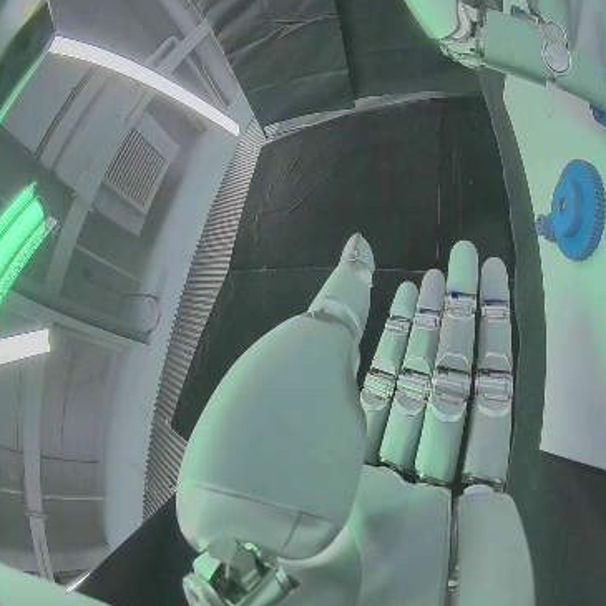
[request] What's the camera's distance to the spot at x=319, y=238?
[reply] about 92.4 cm
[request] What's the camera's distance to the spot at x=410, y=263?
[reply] about 67.4 cm
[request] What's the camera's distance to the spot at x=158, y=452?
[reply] about 122.2 cm
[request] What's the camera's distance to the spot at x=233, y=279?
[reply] about 117.6 cm
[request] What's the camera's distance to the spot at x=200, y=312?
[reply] about 134.0 cm
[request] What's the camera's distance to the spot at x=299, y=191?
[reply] about 108.1 cm
